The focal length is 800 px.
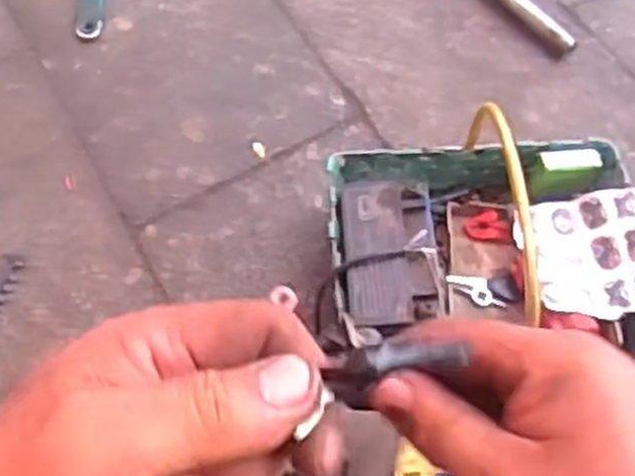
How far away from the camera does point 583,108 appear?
976mm

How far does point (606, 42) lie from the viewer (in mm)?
1024

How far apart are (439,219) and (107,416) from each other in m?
0.682

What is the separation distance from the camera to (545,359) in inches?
11.02

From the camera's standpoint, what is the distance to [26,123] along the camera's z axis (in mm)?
924

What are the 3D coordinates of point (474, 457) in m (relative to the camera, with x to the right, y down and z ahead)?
(0.050, 0.071, 0.277)

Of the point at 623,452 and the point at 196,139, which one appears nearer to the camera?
the point at 623,452

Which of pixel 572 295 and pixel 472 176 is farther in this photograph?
pixel 472 176

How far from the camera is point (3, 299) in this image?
0.821 metres

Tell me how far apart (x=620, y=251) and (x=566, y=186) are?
8.2 cm

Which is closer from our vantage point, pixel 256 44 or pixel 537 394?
pixel 537 394

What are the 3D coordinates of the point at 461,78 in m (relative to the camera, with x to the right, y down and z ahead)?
(0.169, -0.192, 0.977)

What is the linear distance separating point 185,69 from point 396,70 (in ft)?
0.844

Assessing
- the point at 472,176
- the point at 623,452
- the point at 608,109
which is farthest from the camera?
the point at 608,109

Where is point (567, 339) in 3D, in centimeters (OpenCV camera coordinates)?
(8.1, 3.3, 28.2)

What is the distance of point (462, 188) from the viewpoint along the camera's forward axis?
0.880 meters

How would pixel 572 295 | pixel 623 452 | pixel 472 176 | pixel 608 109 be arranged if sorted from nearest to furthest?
pixel 623 452, pixel 572 295, pixel 472 176, pixel 608 109

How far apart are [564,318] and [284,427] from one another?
0.581 metres

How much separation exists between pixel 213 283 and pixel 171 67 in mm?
292

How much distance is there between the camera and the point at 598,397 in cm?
26.6

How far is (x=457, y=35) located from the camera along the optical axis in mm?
1016

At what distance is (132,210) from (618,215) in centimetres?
49.4

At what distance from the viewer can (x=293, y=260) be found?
88.1cm
